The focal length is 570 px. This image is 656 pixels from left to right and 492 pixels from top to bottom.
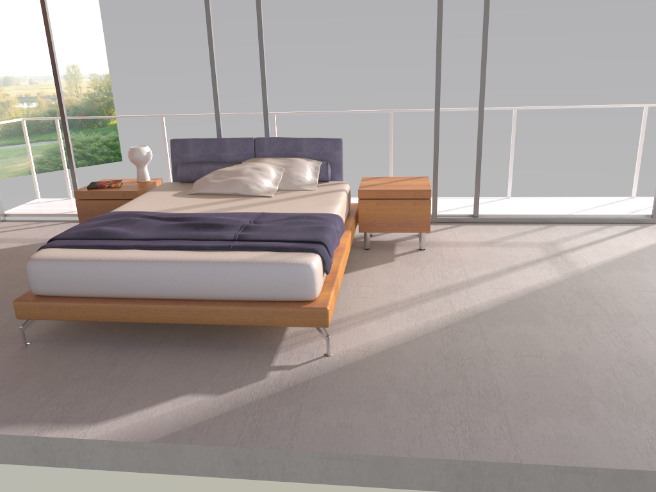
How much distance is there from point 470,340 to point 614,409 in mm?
903

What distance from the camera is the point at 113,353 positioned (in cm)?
346

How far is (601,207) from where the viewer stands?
5.94 meters

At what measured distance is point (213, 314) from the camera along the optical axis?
3347mm

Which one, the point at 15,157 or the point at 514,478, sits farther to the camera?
the point at 15,157

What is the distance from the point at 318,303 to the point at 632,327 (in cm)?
198

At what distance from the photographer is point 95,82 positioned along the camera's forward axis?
23.2 metres

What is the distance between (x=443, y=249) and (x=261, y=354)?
2303 millimetres

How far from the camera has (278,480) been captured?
2.61 metres

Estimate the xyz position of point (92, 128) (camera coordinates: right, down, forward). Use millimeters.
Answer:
(-9718, -4852, 23451)

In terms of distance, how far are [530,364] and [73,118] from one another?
5.95m

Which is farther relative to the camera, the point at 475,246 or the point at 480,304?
the point at 475,246

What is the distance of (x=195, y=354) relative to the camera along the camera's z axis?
3408 mm

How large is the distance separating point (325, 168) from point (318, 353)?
2.27 m

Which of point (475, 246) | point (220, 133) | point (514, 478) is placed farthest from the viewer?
point (220, 133)

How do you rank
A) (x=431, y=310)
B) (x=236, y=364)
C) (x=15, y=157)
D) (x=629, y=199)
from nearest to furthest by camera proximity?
(x=236, y=364), (x=431, y=310), (x=629, y=199), (x=15, y=157)

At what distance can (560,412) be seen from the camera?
274 cm

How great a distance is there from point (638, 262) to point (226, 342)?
3.36m

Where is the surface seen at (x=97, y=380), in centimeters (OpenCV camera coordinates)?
(-129, 75, 317)

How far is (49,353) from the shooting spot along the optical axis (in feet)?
11.4

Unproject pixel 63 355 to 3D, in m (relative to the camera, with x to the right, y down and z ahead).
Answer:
(-1.61, 0.66, 3.45)

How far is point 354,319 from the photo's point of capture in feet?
12.4

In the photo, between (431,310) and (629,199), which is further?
(629,199)
